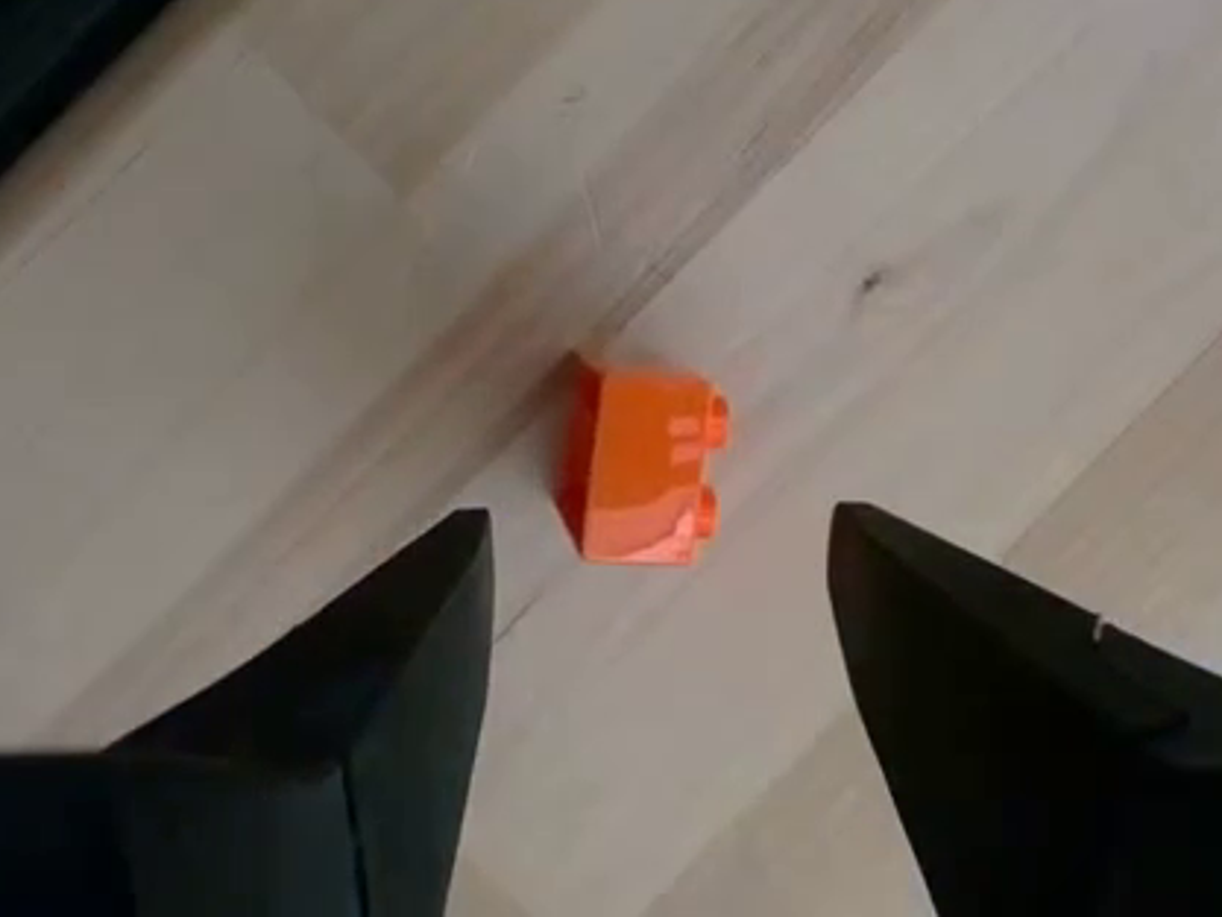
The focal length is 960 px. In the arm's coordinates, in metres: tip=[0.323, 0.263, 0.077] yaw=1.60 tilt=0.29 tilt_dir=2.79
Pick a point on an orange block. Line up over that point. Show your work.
Orange block: pixel (649, 429)
Spot straight below the gripper: (597, 473)
Offset right in the image ≈ 0.008 m
Offset up in the image ≈ 0.007 m
Image right, in the arm's axes = (cos(yaw), sin(yaw)) = (cos(1.60), sin(1.60)) = (-0.029, 1.000)
Image up, in the arm's axes = (-sin(yaw), cos(yaw)) = (-1.000, -0.029)
Move = offset right * image right + offset up * image up = 0.008 * (-0.029, 1.000) + 0.007 * (-1.000, -0.029) = (-0.007, 0.008) m
New position = tip + move = (0.323, 0.263) + (-0.007, 0.008) = (0.316, 0.271) m
Length of the move = sqrt((-0.007)^2 + 0.008^2) = 0.011 m
Already lined up (within 0.02 m)? 0.011 < 0.02, so yes
